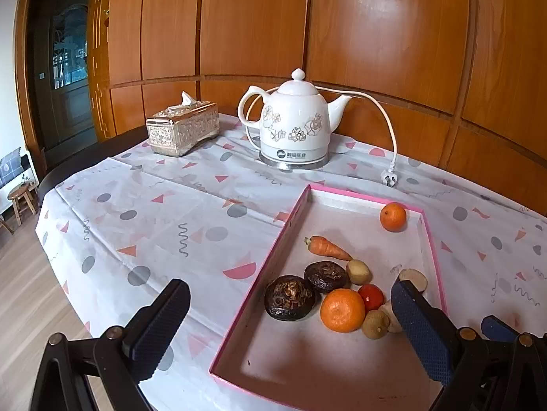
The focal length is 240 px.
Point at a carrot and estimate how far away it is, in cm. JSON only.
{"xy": [327, 247], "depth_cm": 27.3}
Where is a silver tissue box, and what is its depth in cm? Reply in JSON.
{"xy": [182, 127], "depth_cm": 49.2}
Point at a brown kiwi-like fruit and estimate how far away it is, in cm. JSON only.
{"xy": [376, 324], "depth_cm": 18.4}
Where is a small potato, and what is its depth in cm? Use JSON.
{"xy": [358, 272], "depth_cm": 23.5}
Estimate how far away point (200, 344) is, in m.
0.182
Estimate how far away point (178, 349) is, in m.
0.174
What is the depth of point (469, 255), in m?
0.297
